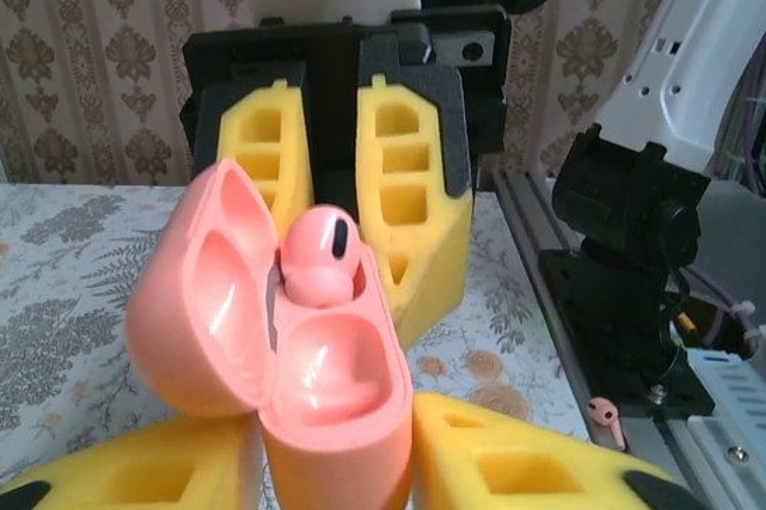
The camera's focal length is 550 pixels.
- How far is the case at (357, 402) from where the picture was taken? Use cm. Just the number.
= 7.7
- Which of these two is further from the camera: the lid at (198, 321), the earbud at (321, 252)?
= earbud
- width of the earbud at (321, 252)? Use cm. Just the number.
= 1.5
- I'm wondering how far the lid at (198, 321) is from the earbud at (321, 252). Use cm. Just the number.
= 3.8
